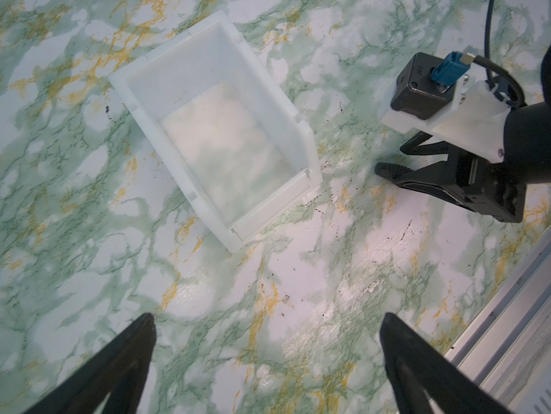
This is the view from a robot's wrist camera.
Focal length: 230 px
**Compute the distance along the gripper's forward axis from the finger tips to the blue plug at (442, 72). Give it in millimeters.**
109 mm

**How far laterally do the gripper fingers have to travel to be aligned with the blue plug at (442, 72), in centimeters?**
Right by 12.0 cm

